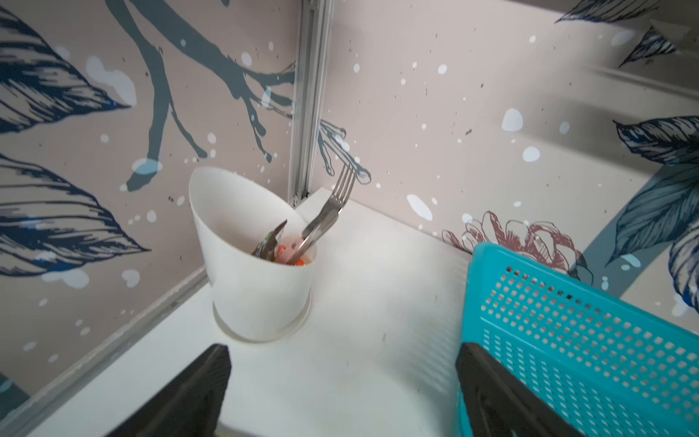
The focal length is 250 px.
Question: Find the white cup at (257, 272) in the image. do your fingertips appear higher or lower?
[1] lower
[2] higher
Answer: 1

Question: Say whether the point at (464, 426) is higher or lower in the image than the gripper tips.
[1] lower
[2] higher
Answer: 1

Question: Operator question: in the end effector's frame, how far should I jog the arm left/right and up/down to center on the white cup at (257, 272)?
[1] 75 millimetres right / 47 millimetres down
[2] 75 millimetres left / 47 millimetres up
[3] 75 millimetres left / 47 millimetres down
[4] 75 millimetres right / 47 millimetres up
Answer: 3

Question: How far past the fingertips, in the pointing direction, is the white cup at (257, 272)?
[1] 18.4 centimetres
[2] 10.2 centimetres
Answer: 2

